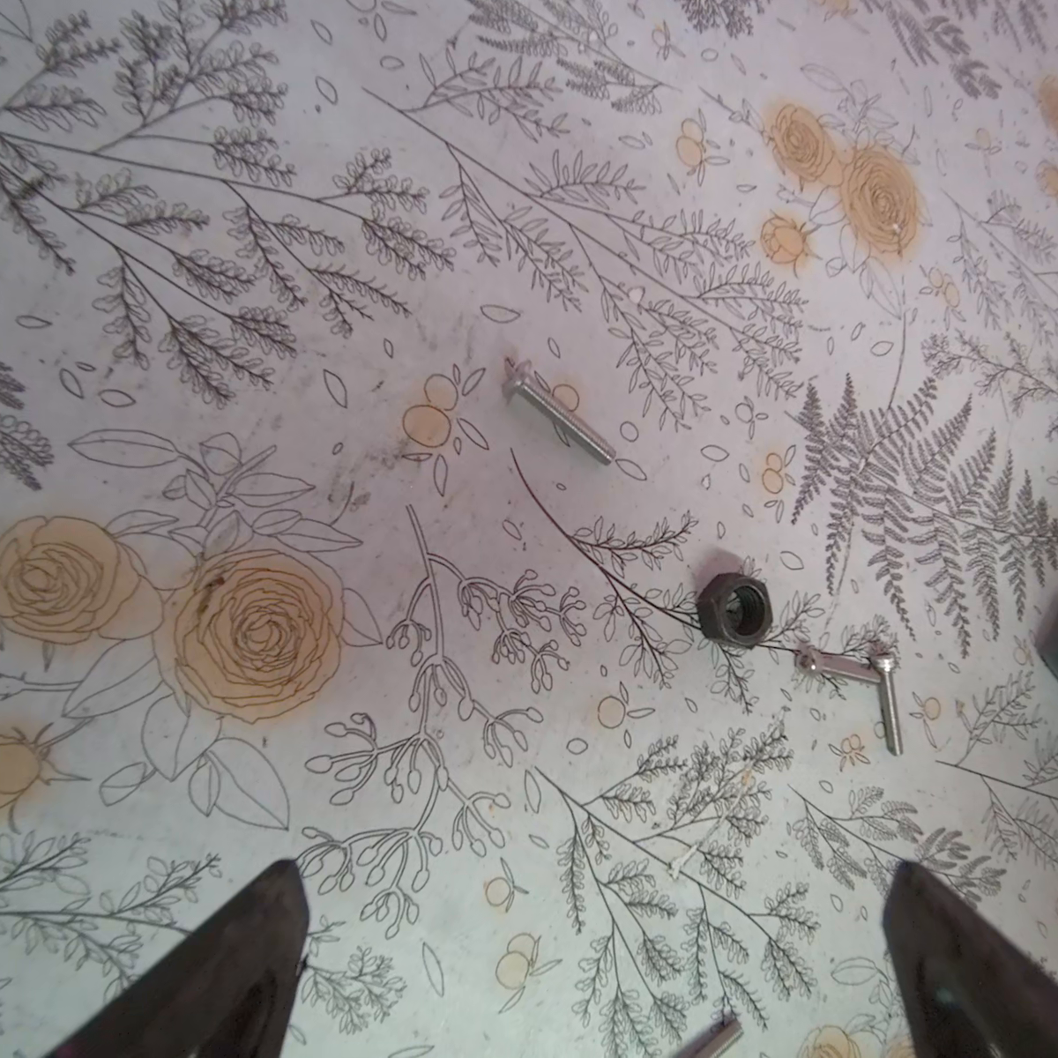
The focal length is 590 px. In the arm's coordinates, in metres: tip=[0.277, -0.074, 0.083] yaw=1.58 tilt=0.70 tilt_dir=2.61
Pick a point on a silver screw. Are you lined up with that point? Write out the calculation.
Silver screw: pixel (520, 376)
Spot straight below the gripper: (497, 774)
Offset right in the picture ≈ 0.003 m
Offset up in the picture ≈ 0.103 m
Picture right, in the arm's axes = (cos(yaw), sin(yaw)) = (cos(1.58), sin(1.58)) = (-0.009, 1.000)
Picture up, in the arm's axes = (-sin(yaw), cos(yaw)) = (-1.000, -0.009)
Move = offset right × picture right + offset up × picture up = 0.003 × (-0.009, 1.000) + 0.103 × (-1.000, -0.009) = (-0.103, 0.002) m
Goal = tip + move = (0.277, -0.074) + (-0.103, 0.002) = (0.174, -0.072) m
Distance to move = √((-0.103)² + 0.002²) = 0.103 m
Lined up (within 0.02 m)? 0.103 ≥ 0.02, so no
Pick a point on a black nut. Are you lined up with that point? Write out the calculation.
Black nut: pixel (732, 607)
Spot straight below the gripper: (497, 774)
Offset right in the picture ≈ 0.075 m
Offset up in the picture ≈ 0.043 m
Picture right, in the arm's axes = (cos(yaw), sin(yaw)) = (cos(1.58), sin(1.58)) = (-0.009, 1.000)
Picture up, in the arm's axes = (-sin(yaw), cos(yaw)) = (-1.000, -0.009)
Move = offset right × picture right + offset up × picture up = 0.075 × (-0.009, 1.000) + 0.043 × (-1.000, -0.009) = (-0.044, 0.075) m
Goal = tip + move = (0.277, -0.074) + (-0.044, 0.075) = (0.233, 0.001) m
Distance to move = √((-0.044)² + 0.075²) = 0.087 m
Lined up (within 0.02 m)? 0.087 ≥ 0.02, so no
